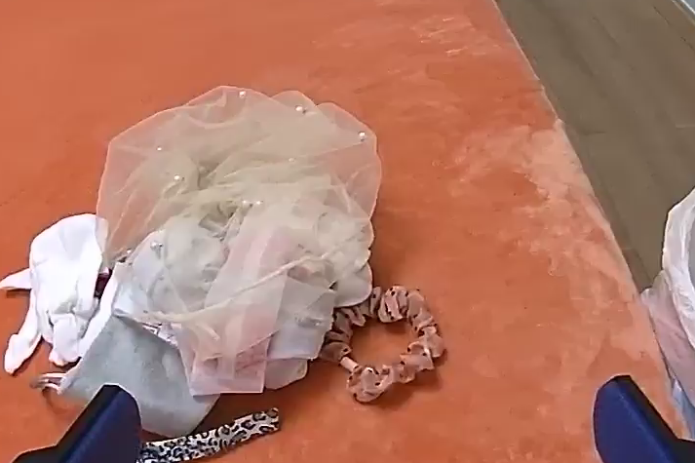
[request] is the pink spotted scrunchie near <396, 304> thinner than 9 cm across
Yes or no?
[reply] Yes.
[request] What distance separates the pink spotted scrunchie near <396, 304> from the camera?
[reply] Roughly 357 mm.
